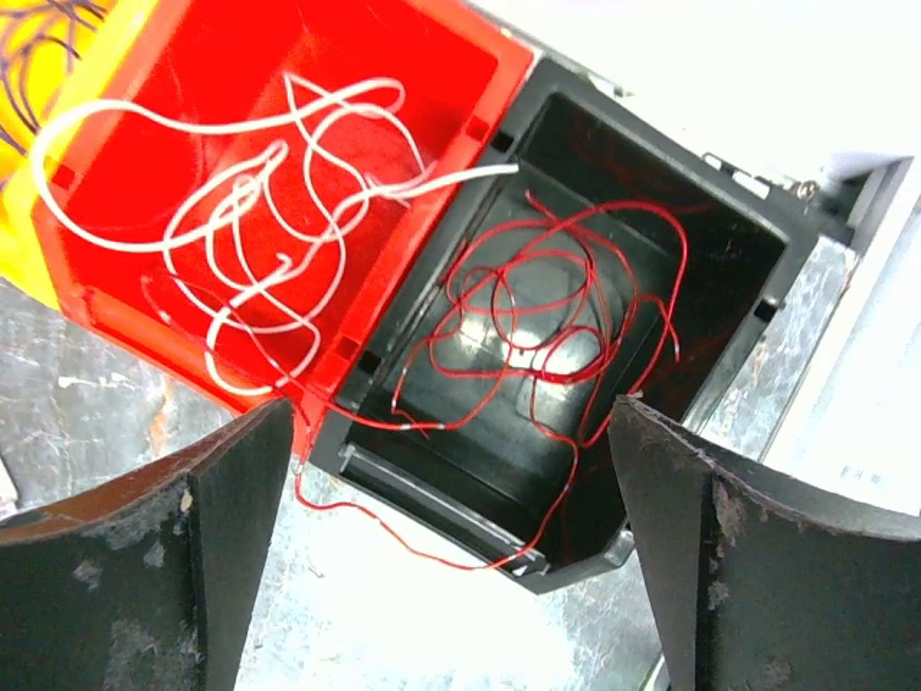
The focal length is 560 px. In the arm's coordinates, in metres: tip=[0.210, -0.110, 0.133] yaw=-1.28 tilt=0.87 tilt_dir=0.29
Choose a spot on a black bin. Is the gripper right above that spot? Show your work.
Black bin: pixel (481, 482)
Spot straight below the gripper: (448, 380)
Error right in the picture ≈ 0.015 m
Error up in the picture ≈ -0.050 m
Picture right, in the arm's axes = (cos(yaw), sin(yaw)) = (cos(-1.28), sin(-1.28)) = (0.287, -0.958)
Picture up, in the arm's axes = (-sin(yaw), cos(yaw)) = (0.958, 0.287)
Move = error right × picture right + error up × picture up = 0.015 × (0.287, -0.958) + (-0.050) × (0.958, 0.287) = (-0.044, -0.029) m
New position = tip + move = (0.210, -0.110) + (-0.044, -0.029) = (0.166, -0.139) m
Length of the move = √((-0.044)² + (-0.029)²) = 0.053 m
Lined up (within 0.02 m)? 0.053 ≥ 0.02, so no
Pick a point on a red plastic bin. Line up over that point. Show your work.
Red plastic bin: pixel (206, 61)
Spot straight below the gripper: (448, 380)
Error right in the picture ≈ -0.093 m
Error up in the picture ≈ 0.127 m
Picture right, in the arm's axes = (cos(yaw), sin(yaw)) = (cos(-1.28), sin(-1.28)) = (0.287, -0.958)
Picture up, in the arm's axes = (-sin(yaw), cos(yaw)) = (0.958, 0.287)
Move = error right × picture right + error up × picture up = -0.093 × (0.287, -0.958) + 0.127 × (0.958, 0.287) = (0.095, 0.126) m
New position = tip + move = (0.210, -0.110) + (0.095, 0.126) = (0.305, 0.016) m
Length of the move = √(0.095² + 0.126²) = 0.158 m
Lined up before the move (within 0.02 m)? 0.158 ≥ 0.02, so no
